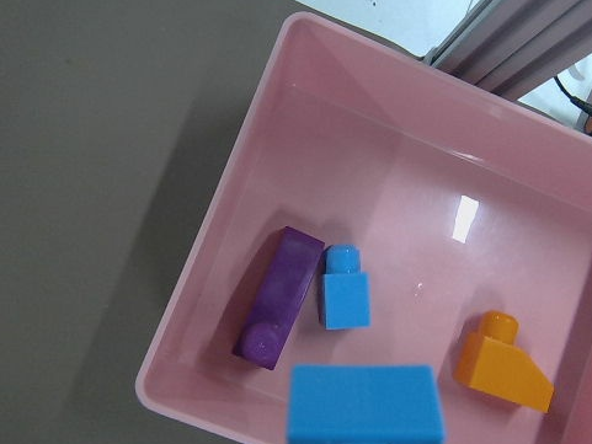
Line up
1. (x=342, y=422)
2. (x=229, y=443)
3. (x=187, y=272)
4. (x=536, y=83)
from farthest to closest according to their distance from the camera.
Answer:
(x=229, y=443)
(x=536, y=83)
(x=187, y=272)
(x=342, y=422)

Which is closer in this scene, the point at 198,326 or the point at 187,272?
the point at 187,272

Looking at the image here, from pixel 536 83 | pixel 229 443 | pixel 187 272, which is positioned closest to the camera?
pixel 187 272

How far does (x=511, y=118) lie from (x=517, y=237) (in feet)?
0.412

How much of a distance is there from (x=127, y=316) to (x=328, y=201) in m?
0.168

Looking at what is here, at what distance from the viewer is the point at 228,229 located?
0.422m

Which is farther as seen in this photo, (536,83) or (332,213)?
(332,213)

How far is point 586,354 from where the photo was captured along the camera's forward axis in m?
0.441

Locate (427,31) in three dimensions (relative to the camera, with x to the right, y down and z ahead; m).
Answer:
(0.131, -0.190, 0.567)

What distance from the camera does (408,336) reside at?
16.84 inches

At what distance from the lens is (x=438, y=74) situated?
341 millimetres

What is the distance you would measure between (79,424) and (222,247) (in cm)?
15.7

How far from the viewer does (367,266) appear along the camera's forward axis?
0.430 meters

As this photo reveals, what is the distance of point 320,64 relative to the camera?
14.96 inches

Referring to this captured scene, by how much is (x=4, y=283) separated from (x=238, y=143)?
208 mm

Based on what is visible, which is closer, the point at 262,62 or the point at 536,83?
the point at 536,83

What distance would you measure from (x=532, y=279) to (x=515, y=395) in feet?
0.307

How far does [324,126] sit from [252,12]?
4.04 inches

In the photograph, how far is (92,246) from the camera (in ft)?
1.359

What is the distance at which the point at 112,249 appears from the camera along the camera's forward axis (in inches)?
16.36

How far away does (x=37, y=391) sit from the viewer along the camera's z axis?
40.2 cm

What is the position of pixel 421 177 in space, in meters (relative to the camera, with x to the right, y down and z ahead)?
(0.097, -0.034, 0.439)

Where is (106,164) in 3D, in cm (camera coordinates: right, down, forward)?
(-13.7, -4.2, 42.0)
